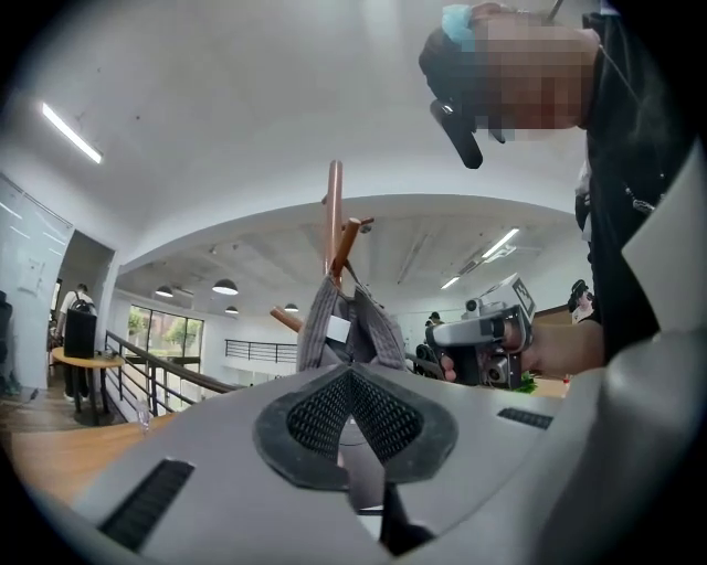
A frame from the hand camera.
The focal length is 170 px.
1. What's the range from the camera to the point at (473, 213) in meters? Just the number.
1.01
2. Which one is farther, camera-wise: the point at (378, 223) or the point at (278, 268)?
point at (278, 268)
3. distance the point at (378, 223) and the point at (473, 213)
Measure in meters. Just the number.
2.27
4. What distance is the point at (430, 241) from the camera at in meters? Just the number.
3.48
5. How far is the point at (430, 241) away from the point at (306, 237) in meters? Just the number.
2.79
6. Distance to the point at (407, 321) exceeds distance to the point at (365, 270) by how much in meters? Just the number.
0.86
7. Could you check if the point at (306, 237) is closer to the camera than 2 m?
nope
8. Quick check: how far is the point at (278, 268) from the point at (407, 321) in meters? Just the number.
4.97
